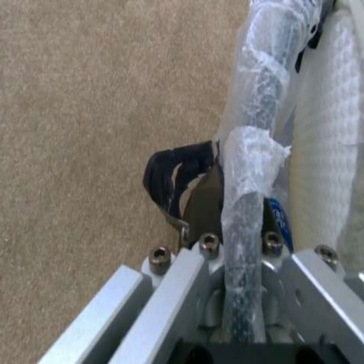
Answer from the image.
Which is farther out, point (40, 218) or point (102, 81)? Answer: point (102, 81)
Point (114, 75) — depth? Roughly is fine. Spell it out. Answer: four hundred ten millimetres
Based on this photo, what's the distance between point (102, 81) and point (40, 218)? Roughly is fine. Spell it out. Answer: one hundred eighty millimetres
